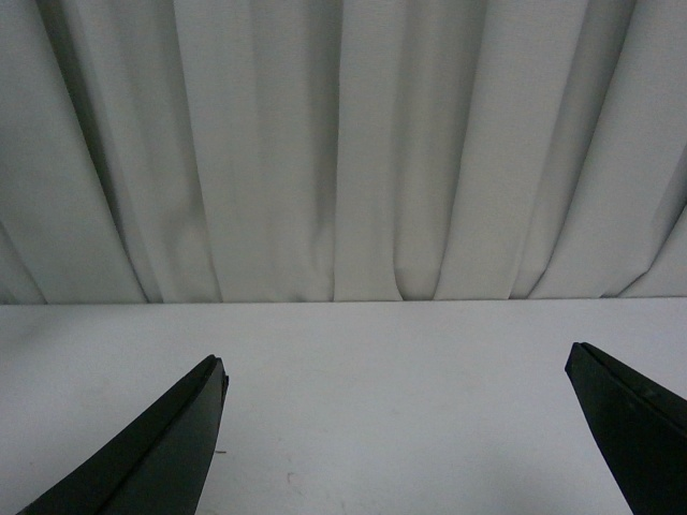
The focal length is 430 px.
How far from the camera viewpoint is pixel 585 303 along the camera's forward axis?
547 millimetres

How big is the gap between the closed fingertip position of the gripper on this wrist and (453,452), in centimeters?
31.2

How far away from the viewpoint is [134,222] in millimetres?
476

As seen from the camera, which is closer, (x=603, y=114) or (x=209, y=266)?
(x=603, y=114)

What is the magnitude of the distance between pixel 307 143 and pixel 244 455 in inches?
11.45

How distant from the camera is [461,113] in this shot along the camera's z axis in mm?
412

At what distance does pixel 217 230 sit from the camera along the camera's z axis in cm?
46.6

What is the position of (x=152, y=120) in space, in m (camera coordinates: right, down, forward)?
(-0.184, -0.137, 0.409)

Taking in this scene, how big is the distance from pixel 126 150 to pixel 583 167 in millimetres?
462

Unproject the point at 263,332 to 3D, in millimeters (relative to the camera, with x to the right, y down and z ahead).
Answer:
(-95, 82, 504)

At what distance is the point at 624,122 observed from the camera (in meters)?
0.40

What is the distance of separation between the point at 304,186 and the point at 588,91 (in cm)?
28.9

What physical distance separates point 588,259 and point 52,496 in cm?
55.2

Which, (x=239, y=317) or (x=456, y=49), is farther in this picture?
(x=239, y=317)

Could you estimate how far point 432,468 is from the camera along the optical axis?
13.88 inches

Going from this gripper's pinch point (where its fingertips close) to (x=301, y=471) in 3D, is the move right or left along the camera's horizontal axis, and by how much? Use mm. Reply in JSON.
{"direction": "left", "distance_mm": 43}

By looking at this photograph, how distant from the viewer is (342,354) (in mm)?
472

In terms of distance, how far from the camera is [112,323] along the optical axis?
0.52 metres

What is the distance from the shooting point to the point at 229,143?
0.41 meters

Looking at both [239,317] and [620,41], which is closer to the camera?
[620,41]

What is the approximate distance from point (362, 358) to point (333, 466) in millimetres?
132

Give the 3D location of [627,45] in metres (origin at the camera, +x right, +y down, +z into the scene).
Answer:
(0.248, -0.190, 0.370)

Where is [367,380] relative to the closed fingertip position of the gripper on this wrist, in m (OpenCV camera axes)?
(0.016, 0.098, 0.338)

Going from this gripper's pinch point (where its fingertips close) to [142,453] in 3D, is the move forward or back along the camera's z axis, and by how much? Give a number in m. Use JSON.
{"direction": "back", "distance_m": 0.030}

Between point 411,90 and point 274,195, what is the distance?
0.17m
